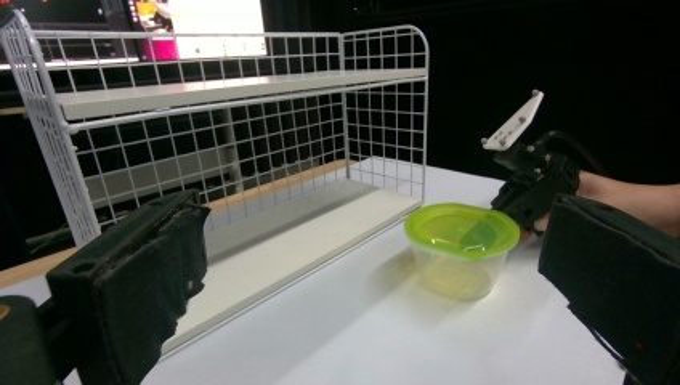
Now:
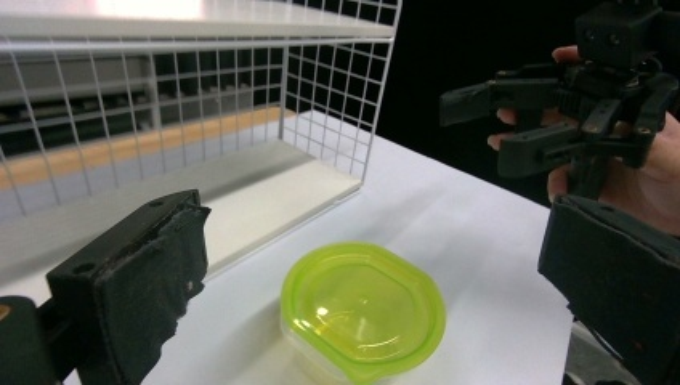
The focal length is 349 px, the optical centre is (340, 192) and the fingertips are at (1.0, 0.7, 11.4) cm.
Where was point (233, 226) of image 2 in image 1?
[316, 241]
